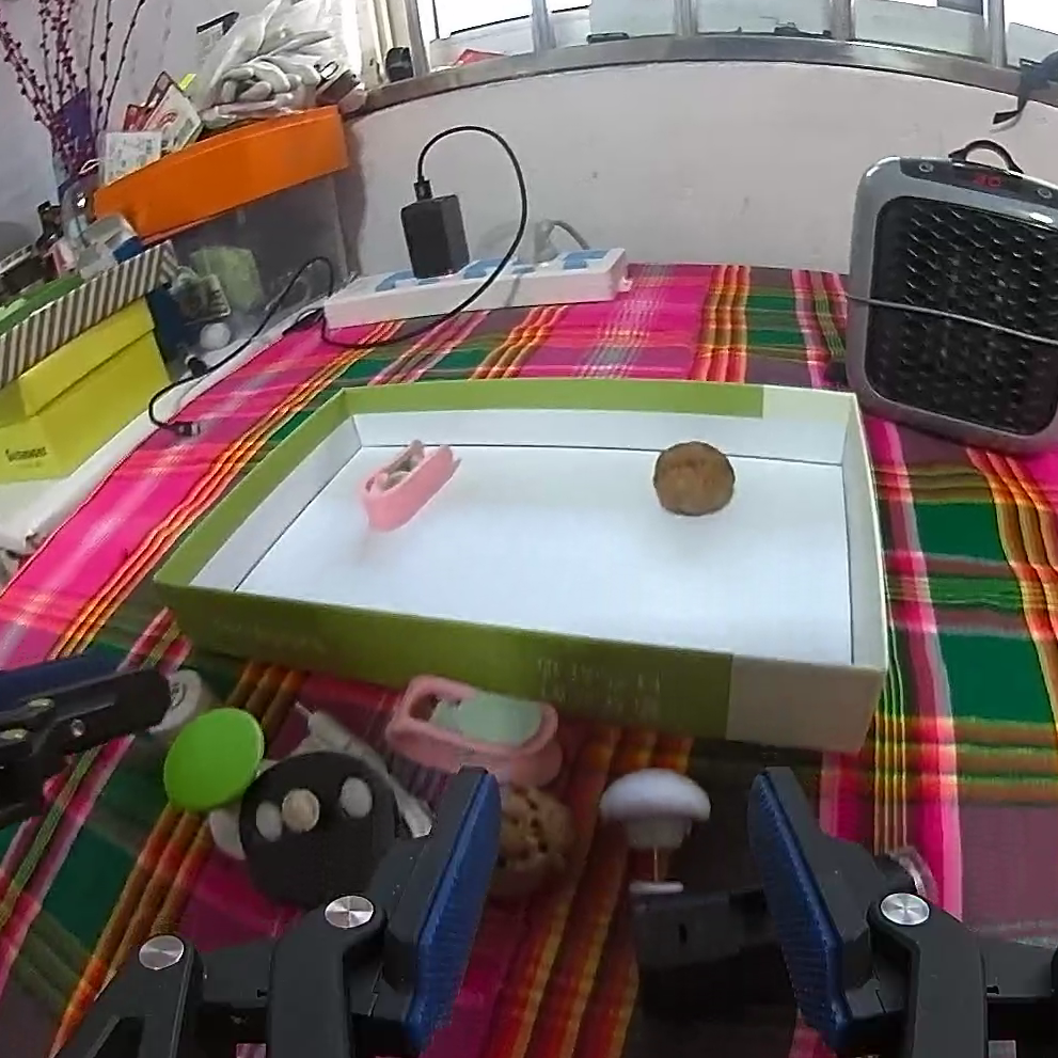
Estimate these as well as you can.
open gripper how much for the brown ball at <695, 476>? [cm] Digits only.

3.0

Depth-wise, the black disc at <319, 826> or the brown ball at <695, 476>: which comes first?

black disc

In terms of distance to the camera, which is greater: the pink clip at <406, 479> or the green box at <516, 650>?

pink clip

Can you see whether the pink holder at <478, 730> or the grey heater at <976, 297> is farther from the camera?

grey heater

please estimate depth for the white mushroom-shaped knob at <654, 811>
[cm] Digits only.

14.3

